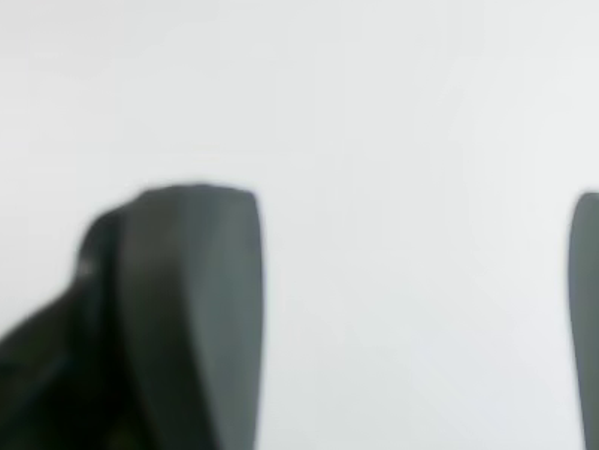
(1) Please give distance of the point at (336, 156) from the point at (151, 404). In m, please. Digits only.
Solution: 0.158
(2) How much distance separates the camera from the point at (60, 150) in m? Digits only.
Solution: 0.231
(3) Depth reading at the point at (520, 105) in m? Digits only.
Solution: 0.244
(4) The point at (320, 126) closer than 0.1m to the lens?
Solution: Nope.
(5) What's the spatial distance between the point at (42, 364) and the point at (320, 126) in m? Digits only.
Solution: 0.163
